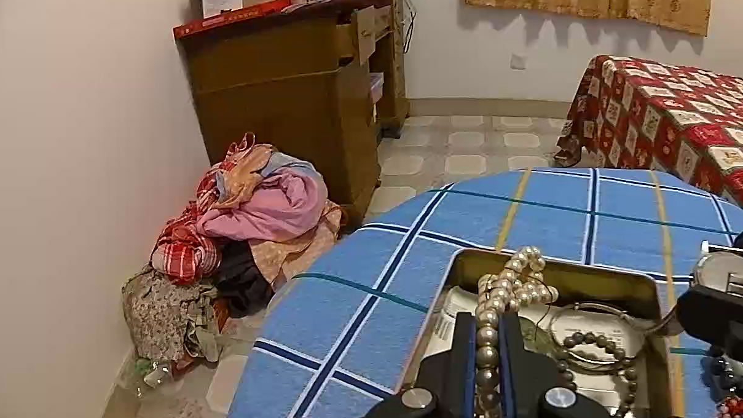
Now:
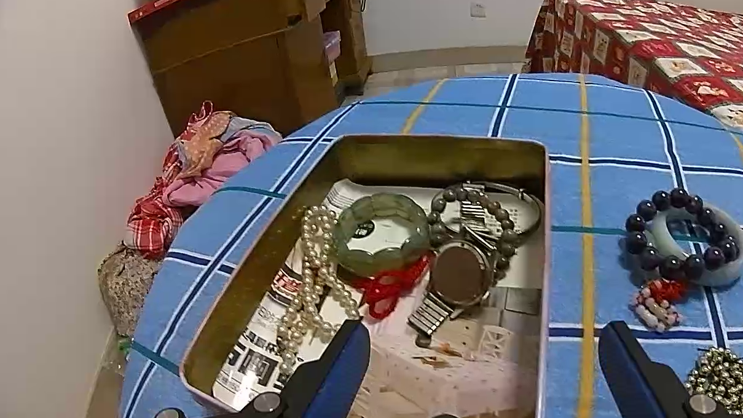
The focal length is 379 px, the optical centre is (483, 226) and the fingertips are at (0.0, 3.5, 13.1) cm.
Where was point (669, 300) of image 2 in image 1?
[740, 415]
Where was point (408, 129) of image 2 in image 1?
[506, 233]
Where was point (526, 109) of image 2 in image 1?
[612, 217]
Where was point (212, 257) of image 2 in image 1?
[322, 360]
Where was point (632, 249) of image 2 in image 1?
[713, 371]
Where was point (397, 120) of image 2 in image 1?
[493, 220]
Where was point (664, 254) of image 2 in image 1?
[739, 376]
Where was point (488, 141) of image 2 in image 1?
[605, 271]
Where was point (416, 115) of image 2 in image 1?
[511, 215]
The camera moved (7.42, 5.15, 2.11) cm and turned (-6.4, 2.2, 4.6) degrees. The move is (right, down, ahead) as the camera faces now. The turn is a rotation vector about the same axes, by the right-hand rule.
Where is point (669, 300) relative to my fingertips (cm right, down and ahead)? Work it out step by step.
In image 1: (740, 415)
Lens distortion: too large to triangulate
Depth by eye ≈ 19.0 cm
Right of the camera ≈ 10.3 cm
Down from the camera ≈ 4.1 cm
Offset = (right, down, depth) - fingertips = (10.3, 4.1, 19.0) - (0.0, 3.5, 13.1) = (10.3, 0.6, 5.9) cm
Between the fingers? no
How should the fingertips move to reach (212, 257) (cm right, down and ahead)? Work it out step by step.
In image 1: (322, 360)
Lens distortion: too large to triangulate
Depth by eye ≈ 21.0 cm
Right of the camera ≈ -18.5 cm
Down from the camera ≈ 2.1 cm
Offset = (right, down, depth) - fingertips = (-18.5, 2.1, 21.0) - (0.0, 3.5, 13.1) = (-18.5, -1.4, 7.9) cm
Between the fingers? no
